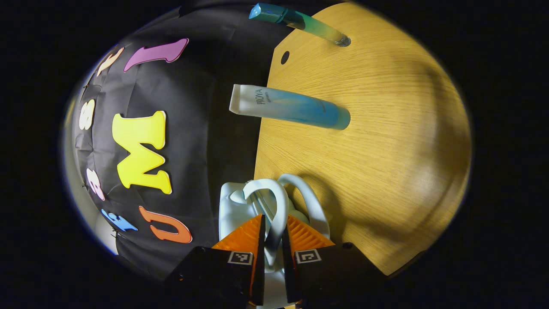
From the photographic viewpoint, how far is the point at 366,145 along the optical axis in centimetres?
11.9

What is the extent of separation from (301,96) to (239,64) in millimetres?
417

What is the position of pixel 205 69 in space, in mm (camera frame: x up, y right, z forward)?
(333, -229, 328)

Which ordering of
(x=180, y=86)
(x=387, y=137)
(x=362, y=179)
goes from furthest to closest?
(x=180, y=86) → (x=362, y=179) → (x=387, y=137)

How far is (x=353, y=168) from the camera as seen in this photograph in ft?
0.442

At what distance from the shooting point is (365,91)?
0.112m

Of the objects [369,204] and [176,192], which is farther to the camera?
[176,192]

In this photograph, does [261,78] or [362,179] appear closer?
[362,179]

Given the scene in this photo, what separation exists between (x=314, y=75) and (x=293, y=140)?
0.147 meters

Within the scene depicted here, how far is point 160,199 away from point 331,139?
64.4 centimetres

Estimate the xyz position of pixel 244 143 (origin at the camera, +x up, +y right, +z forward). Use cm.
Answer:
(5.1, -10.0, 46.7)

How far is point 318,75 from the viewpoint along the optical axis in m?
0.185

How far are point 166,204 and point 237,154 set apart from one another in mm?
415

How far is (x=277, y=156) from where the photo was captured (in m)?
0.329

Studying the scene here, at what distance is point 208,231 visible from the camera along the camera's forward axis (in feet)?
1.712

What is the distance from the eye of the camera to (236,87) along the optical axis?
0.096 meters

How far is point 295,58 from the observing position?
255 mm
